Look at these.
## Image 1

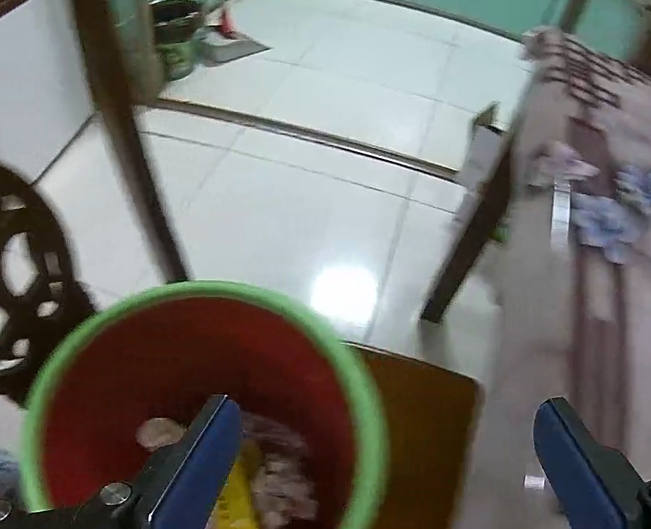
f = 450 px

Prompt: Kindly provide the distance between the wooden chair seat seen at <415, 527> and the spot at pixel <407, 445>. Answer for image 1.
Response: 10.1 centimeters

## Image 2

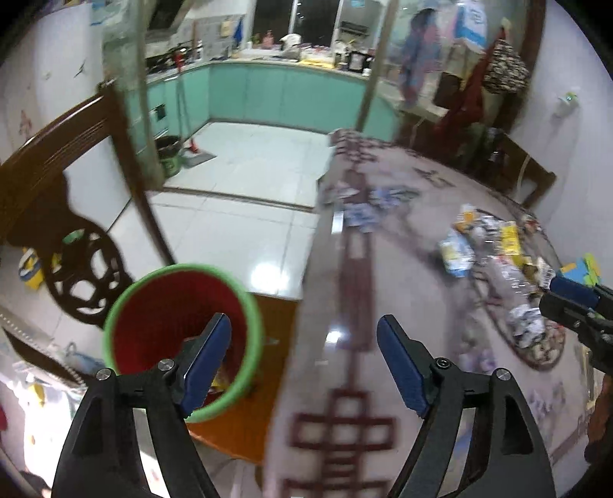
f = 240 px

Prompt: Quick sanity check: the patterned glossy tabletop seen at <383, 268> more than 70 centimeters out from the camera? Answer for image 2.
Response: no

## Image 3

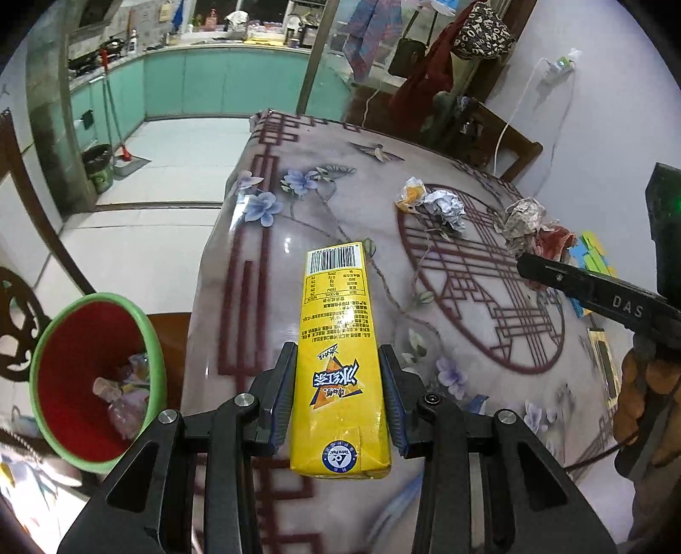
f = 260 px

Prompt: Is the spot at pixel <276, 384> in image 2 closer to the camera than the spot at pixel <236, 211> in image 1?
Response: yes

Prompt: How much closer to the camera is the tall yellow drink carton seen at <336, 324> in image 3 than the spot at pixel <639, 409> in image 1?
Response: 8.4 centimeters

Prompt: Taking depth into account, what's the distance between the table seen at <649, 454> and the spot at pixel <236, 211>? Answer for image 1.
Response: 116.3 centimeters

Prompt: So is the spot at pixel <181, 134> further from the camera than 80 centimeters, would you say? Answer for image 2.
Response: yes

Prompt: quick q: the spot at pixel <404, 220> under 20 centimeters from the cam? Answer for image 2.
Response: no

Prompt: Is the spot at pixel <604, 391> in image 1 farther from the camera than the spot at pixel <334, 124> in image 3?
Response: no

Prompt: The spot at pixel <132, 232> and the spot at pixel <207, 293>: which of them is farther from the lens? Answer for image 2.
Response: the spot at pixel <132, 232>

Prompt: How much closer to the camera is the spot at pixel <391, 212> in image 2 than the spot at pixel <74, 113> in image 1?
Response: 96.8 centimeters

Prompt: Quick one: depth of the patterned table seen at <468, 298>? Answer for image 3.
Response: 33.2 centimeters

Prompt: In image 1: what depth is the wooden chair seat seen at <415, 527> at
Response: 43.9 centimeters

